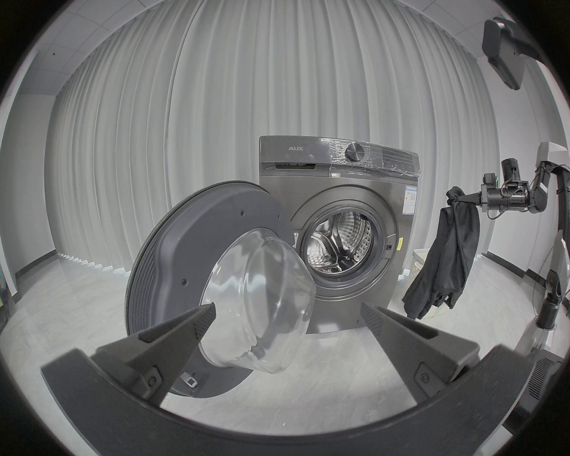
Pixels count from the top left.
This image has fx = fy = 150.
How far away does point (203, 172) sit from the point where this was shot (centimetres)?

83.1 centimetres

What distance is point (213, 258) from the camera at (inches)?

7.8 inches

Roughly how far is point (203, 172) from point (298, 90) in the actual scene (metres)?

0.774 metres

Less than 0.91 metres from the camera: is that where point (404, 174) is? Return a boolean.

True

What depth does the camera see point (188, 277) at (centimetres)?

16.4 centimetres

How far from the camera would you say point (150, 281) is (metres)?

0.135 metres

